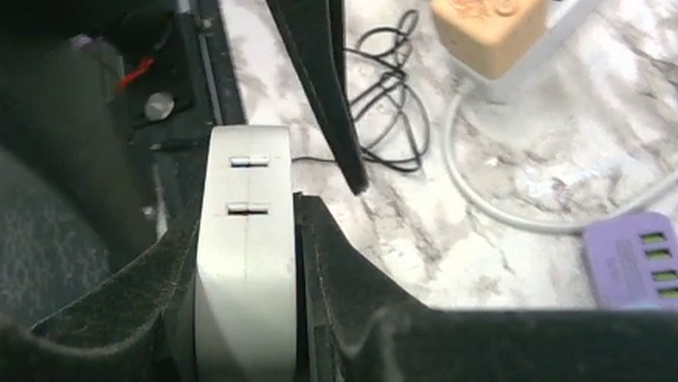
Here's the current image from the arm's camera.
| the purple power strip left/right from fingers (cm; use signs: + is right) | 20 |
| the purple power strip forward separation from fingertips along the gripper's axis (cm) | 8 |
